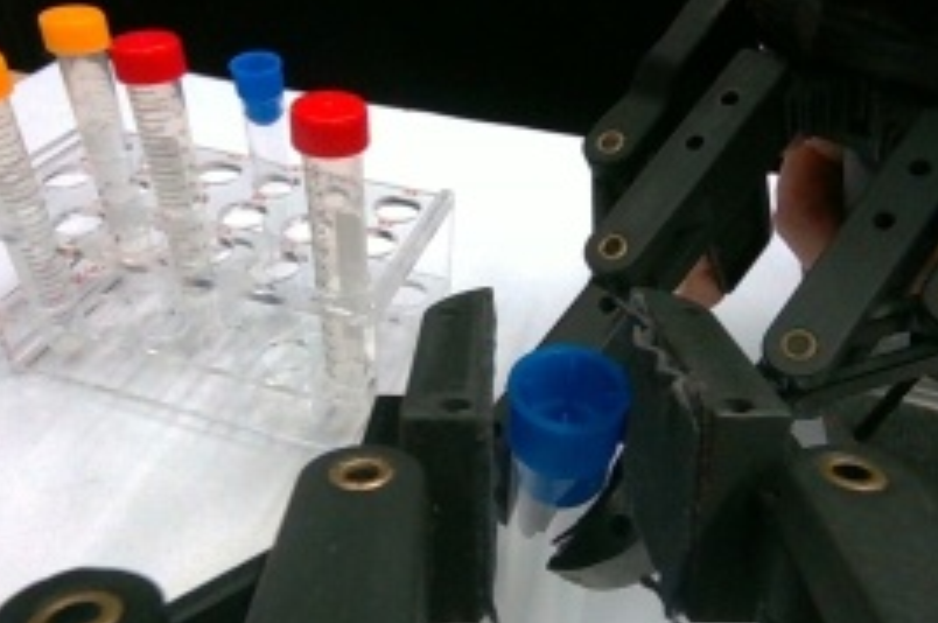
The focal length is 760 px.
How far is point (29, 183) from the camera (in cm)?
25.4
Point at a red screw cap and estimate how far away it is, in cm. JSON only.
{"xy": [327, 110], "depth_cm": 20.2}
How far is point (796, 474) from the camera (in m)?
0.07
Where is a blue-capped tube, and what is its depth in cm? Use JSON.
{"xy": [568, 386], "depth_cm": 10.9}
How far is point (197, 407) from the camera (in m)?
0.28
